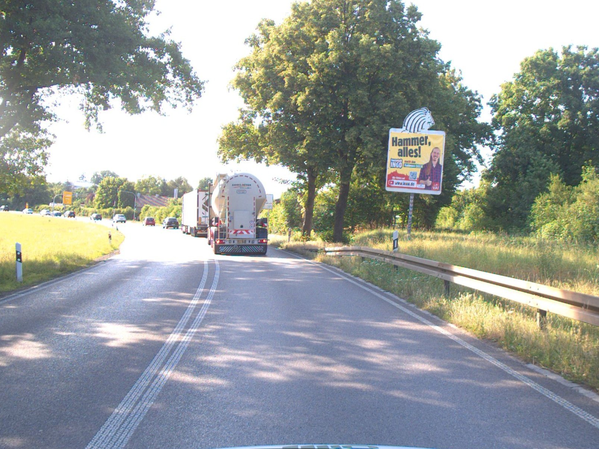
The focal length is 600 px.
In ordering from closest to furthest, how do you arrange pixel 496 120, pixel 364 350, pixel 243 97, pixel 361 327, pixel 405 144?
pixel 364 350 < pixel 361 327 < pixel 405 144 < pixel 243 97 < pixel 496 120

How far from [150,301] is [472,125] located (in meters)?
50.4

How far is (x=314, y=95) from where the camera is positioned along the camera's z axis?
3064cm

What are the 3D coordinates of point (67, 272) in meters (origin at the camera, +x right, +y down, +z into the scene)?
(-7.29, 1.43, 19.00)

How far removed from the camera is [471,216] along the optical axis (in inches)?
2947

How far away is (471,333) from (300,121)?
75.4 feet

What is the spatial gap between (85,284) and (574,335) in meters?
11.8

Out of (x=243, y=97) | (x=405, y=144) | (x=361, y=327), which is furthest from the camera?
(x=243, y=97)

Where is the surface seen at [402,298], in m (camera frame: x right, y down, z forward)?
(2.18, 1.48, 12.81)

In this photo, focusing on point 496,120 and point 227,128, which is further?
point 496,120

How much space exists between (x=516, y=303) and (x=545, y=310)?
146cm

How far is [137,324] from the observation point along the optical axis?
29.9 ft

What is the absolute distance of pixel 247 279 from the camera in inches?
655

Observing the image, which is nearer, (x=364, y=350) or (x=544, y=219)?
(x=364, y=350)

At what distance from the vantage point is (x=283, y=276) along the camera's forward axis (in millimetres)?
17459

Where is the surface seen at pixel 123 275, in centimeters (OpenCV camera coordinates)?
(-513, 142, 1765)

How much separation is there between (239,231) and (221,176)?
2682 mm

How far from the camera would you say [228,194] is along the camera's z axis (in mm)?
28060

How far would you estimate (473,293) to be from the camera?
38.5ft

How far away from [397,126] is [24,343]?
23.3 m

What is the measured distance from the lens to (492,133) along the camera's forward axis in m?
58.1

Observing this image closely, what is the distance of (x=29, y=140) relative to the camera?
75.9 feet
